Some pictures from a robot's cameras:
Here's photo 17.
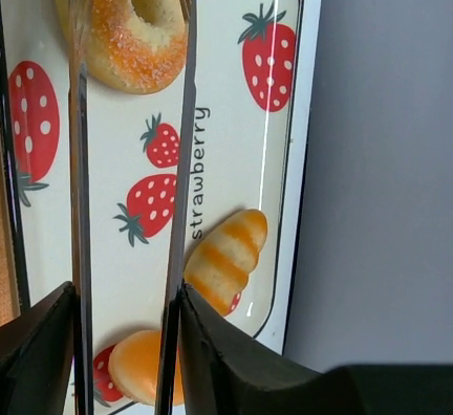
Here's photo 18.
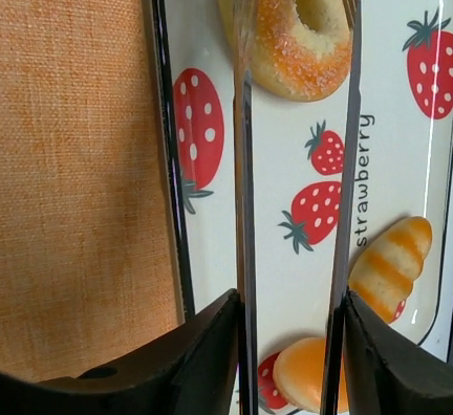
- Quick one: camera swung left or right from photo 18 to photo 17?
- right
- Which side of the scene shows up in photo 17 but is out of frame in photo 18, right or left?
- right
